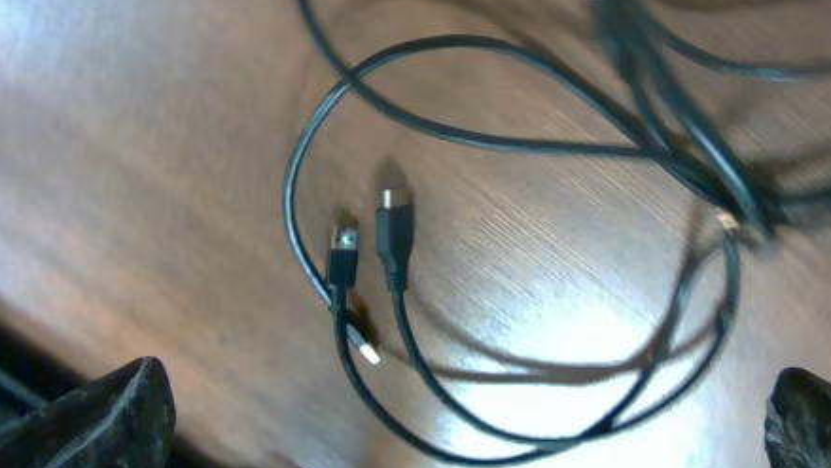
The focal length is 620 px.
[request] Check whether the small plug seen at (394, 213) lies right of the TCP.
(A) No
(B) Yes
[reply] A
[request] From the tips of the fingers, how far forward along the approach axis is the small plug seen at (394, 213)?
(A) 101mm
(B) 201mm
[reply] B
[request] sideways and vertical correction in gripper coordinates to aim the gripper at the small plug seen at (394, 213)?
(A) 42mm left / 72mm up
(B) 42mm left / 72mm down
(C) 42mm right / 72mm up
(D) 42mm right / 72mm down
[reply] B
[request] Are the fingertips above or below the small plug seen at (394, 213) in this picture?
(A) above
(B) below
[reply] B
